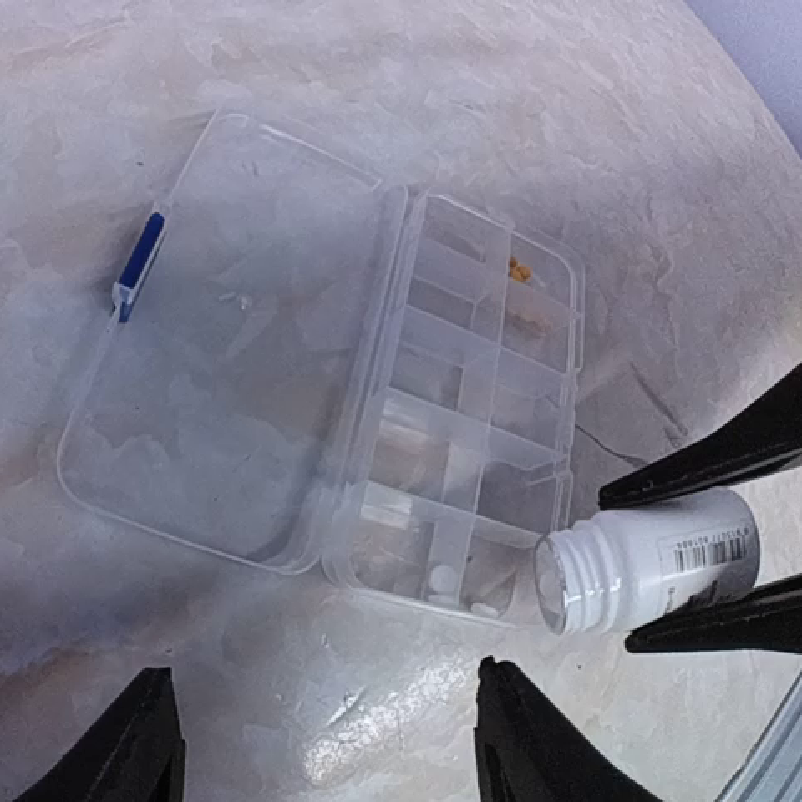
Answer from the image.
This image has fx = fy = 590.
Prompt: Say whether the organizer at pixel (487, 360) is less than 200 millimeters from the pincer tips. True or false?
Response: True

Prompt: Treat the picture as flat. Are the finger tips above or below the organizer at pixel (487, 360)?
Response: Below

